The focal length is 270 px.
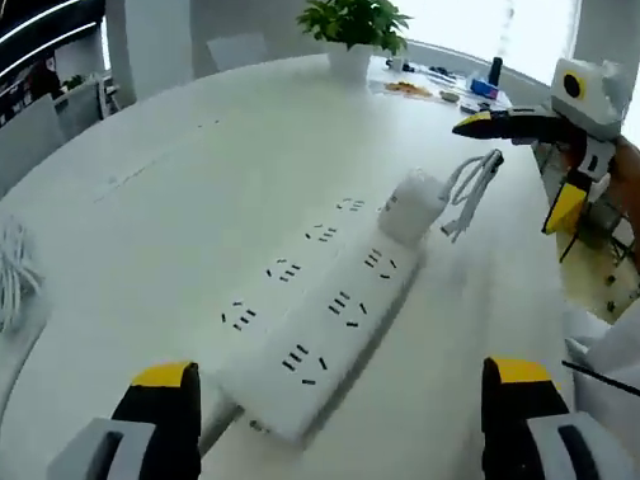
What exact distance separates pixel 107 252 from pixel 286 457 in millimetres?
262

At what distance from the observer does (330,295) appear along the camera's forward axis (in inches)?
6.73

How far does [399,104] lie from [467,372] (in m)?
0.597

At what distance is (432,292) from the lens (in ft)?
0.668

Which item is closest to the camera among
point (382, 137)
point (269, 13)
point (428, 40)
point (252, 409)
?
point (252, 409)

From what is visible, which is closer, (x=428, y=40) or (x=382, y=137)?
(x=382, y=137)

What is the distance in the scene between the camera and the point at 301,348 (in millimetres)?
145

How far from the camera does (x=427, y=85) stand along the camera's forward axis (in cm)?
79.8

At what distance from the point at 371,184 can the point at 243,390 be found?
0.257m

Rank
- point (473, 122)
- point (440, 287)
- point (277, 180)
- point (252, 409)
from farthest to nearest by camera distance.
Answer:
point (277, 180), point (473, 122), point (440, 287), point (252, 409)

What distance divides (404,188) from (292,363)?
0.136 m

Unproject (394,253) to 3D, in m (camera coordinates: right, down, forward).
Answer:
(0.057, 0.010, 0.200)

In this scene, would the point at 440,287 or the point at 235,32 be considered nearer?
the point at 440,287

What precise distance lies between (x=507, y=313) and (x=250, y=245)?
0.237 m

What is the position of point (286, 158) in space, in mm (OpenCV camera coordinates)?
(-46, -111, 351)

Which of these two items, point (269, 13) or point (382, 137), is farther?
point (269, 13)

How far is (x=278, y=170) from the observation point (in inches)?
12.89

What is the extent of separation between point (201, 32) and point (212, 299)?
3.200m

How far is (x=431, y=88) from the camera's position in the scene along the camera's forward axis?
0.768 metres

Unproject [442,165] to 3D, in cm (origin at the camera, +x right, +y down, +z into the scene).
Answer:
(17.9, -10.9, 35.5)

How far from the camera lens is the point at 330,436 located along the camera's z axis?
13.0cm

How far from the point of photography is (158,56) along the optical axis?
65.56 inches

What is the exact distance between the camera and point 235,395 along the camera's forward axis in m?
0.120
